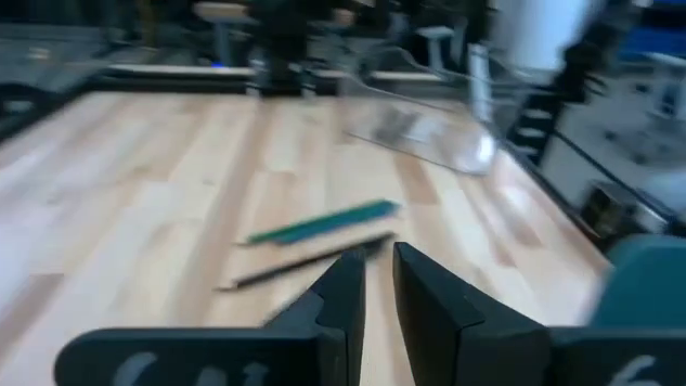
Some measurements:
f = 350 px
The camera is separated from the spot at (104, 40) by 412 cm.
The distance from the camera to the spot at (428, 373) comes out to 7 cm.
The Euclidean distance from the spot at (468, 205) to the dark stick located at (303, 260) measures 22 cm.
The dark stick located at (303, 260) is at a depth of 33 cm.
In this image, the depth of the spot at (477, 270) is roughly 33 cm.
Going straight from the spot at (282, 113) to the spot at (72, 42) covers 474 cm.
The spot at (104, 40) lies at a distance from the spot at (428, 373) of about 526 cm.
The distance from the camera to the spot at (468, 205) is 42 cm.
